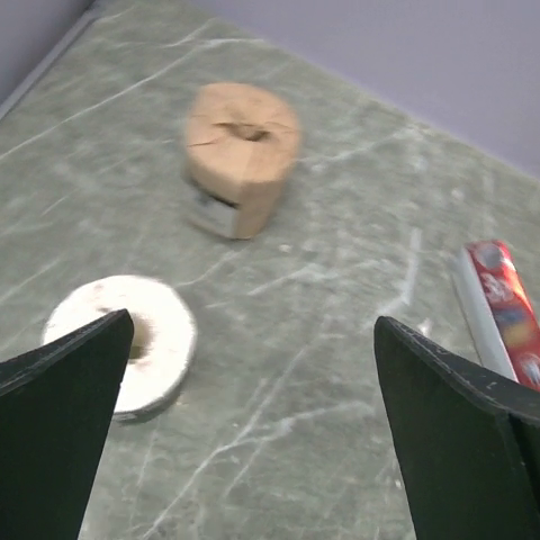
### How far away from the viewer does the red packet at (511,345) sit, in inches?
It's roughly 17.8 in from the lens.

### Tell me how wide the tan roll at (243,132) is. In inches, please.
About 3.5 in across.

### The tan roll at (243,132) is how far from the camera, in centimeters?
Looks like 38.1 cm.

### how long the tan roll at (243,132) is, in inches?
Looks like 5.5 in.

